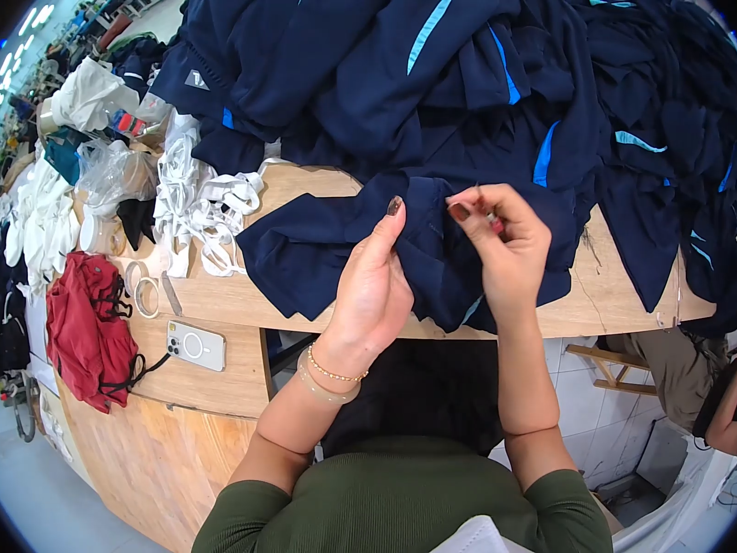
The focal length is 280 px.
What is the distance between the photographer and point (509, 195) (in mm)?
184

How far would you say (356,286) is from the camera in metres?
0.22

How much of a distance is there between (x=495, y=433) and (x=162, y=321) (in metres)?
0.70

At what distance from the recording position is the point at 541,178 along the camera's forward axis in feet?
1.02

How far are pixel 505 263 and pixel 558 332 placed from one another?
32.3 centimetres

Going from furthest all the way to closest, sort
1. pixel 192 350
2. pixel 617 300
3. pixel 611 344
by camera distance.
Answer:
pixel 611 344, pixel 192 350, pixel 617 300

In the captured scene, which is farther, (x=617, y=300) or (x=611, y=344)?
(x=611, y=344)

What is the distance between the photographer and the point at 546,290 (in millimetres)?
340

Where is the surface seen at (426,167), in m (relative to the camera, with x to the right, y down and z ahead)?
(0.071, -0.134, 0.326)

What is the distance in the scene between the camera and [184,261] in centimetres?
44.8

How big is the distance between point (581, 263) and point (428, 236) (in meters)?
0.37

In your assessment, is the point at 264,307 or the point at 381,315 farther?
the point at 264,307

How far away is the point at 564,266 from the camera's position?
345mm

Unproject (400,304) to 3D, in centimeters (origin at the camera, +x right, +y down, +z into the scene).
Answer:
(2.8, 2.5, 24.9)

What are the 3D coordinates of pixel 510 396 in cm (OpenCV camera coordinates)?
(16.8, 14.3, 28.5)

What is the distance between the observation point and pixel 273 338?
508mm

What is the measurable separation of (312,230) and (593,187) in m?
0.50

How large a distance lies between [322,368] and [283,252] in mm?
236

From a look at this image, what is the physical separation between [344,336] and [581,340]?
59.28 inches

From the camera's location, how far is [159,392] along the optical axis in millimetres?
506

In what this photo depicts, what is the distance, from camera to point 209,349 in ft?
1.59

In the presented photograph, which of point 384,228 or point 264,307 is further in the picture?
point 264,307

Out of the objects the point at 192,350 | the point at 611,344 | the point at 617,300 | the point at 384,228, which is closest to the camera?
the point at 384,228
